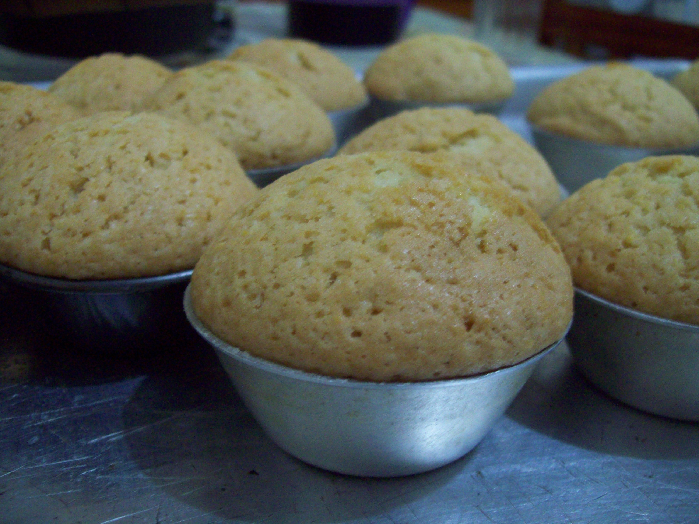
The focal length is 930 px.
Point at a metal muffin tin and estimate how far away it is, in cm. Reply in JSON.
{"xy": [368, 412], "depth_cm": 17.2}
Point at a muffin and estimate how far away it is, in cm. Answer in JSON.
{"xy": [384, 272], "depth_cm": 17.3}
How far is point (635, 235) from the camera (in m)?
0.203
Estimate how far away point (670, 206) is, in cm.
20.3
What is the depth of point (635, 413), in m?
0.212
